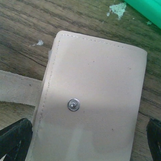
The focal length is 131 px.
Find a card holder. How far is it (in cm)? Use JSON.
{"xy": [91, 100], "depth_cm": 9.4}
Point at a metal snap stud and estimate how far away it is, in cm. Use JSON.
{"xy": [73, 104], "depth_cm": 9.3}
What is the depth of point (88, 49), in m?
0.098
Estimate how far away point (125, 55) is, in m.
0.099
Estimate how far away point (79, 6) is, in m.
0.120
